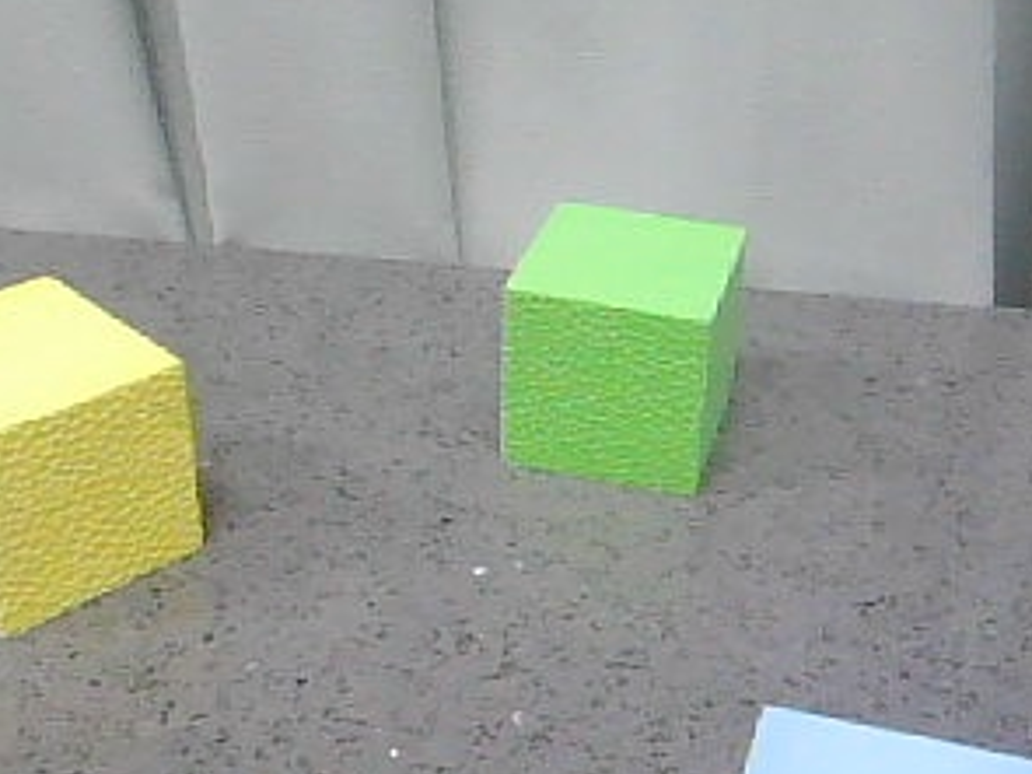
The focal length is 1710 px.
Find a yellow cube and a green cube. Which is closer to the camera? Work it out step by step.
Yellow cube: pixel (19, 422), depth ≈ 41.4 cm
Green cube: pixel (617, 299), depth ≈ 48.4 cm
Compare the depths: 41.4 < 48.4
Answer: yellow cube
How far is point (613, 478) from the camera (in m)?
0.52
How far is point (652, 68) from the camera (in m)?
0.59
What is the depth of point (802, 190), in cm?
60.9
